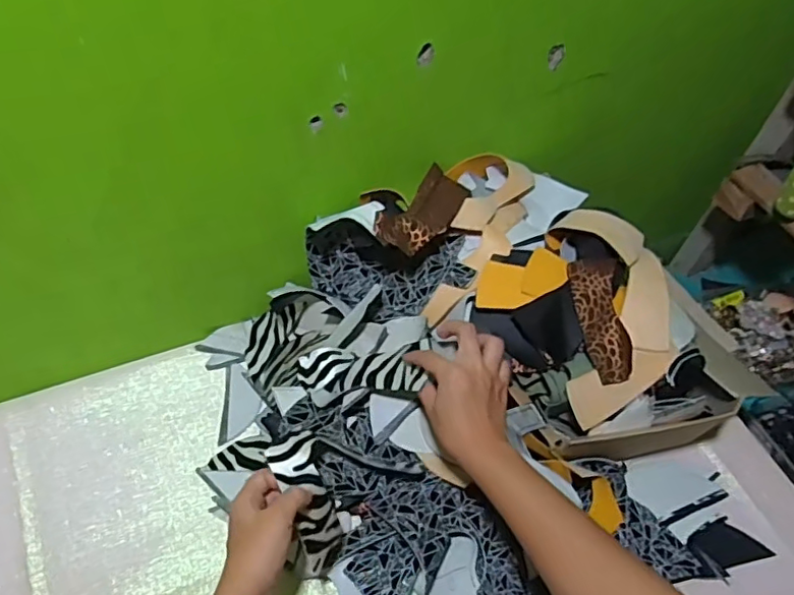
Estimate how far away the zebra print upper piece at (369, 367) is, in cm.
61.5
